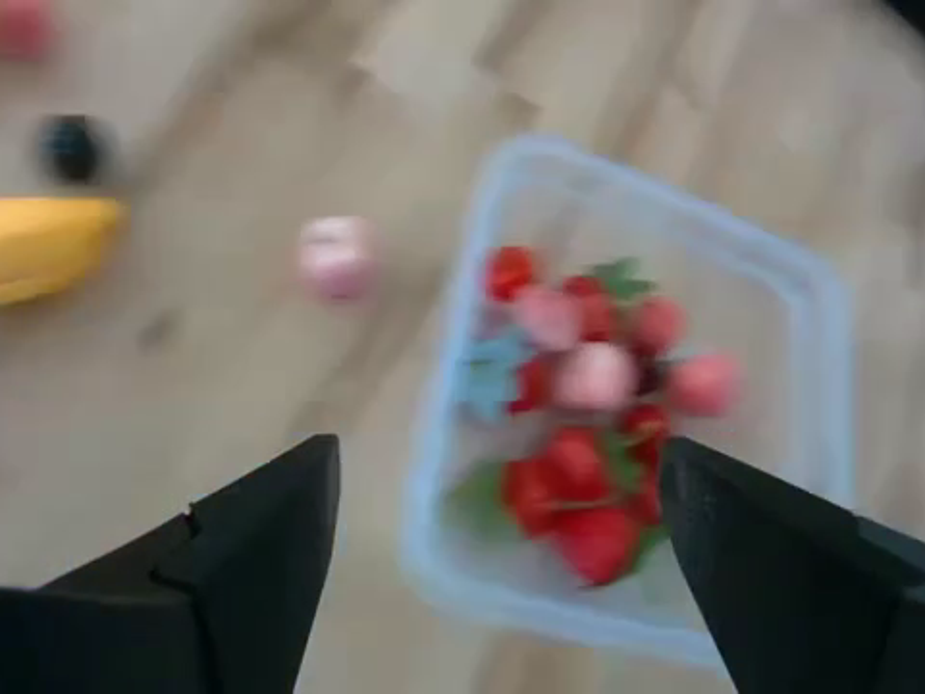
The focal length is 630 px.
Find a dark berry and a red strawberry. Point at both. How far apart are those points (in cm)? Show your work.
Dark berry: at (74, 151), depth ~ 22.4 cm
Red strawberry: at (596, 531), depth ~ 24.4 cm
Gap across the image ~ 24.0 cm
Depth gap = 24.4 - 22.4 = 2.0 cm
Total distance = sqrt(gap across the image**2 + depth gap**2) = sqrt(24.0**2 + 2.0**2) = 24.1 cm
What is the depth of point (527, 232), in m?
0.302
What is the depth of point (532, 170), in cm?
31.3
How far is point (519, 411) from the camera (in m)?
0.273
